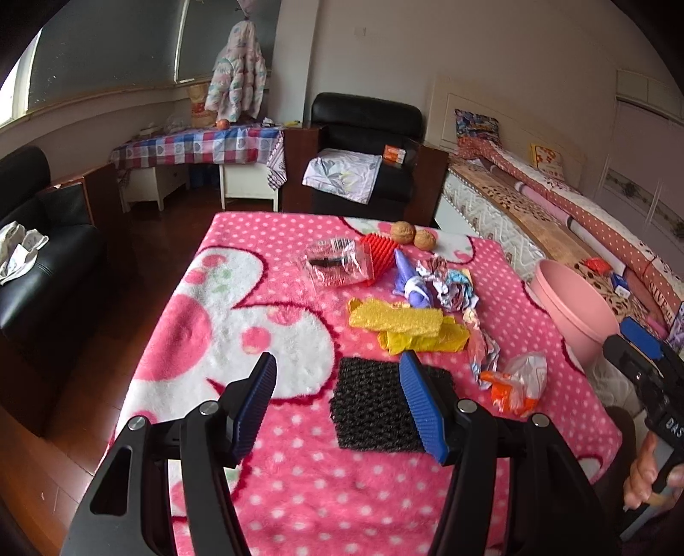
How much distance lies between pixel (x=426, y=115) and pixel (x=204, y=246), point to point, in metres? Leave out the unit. 2.039
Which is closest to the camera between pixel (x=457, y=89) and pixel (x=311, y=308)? pixel (x=311, y=308)
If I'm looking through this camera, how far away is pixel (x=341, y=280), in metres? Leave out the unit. 0.295
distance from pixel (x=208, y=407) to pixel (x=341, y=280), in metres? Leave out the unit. 0.233
